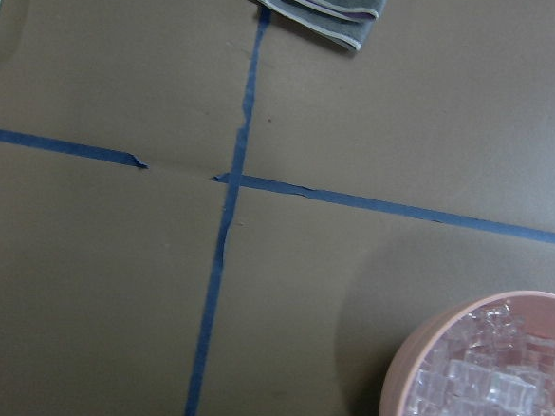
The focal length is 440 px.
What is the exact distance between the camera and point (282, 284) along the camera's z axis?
377 mm

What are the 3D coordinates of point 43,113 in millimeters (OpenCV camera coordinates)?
(-191, -77, 354)

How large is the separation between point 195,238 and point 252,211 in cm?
5.4

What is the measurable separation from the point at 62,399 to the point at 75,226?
0.438 ft

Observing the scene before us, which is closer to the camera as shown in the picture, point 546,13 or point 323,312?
point 323,312

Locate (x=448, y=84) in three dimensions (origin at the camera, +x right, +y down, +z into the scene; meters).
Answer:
(0.165, -0.120, 0.425)

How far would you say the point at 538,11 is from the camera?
453 mm

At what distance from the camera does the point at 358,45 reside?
0.401 meters

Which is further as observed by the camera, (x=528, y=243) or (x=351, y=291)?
(x=528, y=243)

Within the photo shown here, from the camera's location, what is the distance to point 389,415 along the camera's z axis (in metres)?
0.299

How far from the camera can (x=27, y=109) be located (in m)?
0.352

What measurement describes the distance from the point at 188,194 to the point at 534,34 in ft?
1.265

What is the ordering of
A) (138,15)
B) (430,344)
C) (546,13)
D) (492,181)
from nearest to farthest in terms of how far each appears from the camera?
(430,344)
(138,15)
(492,181)
(546,13)

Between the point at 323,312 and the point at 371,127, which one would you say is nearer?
the point at 323,312

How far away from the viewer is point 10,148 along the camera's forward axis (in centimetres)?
34.7

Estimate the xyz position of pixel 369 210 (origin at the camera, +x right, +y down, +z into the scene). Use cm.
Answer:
(8.3, 0.2, 39.8)

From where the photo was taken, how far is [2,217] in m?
0.341

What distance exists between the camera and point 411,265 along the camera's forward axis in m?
0.400

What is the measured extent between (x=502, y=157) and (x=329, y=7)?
0.717 feet

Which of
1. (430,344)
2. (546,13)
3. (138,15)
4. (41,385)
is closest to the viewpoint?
(430,344)

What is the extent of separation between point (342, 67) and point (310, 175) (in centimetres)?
10.6

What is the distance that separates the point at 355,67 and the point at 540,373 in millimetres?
305

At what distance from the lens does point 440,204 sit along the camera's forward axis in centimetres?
41.1
